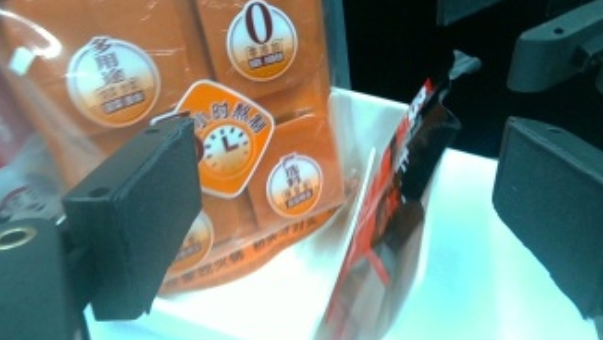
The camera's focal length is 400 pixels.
Question: Of the spot at pixel (191,82) and the spot at pixel (215,309), is the latter farther from the camera?
Answer: Yes

Question: is the camera less than 10 centimeters away from the spot at pixel (143,194)
Answer: Yes

Question: Estimate the camera's range to the spot at pixel (135,268).
Answer: 7.1 centimeters

Question: How far does the spot at pixel (86,289) lie from the point of view of this shot?
Answer: 6.7 centimeters

Question: Can you tell how far the spot at pixel (596,15) is from the camera?
Answer: 12.1 centimeters

Question: How far does the spot at pixel (431,292) lie from the point of view of this shot?
Answer: 25.4 centimeters

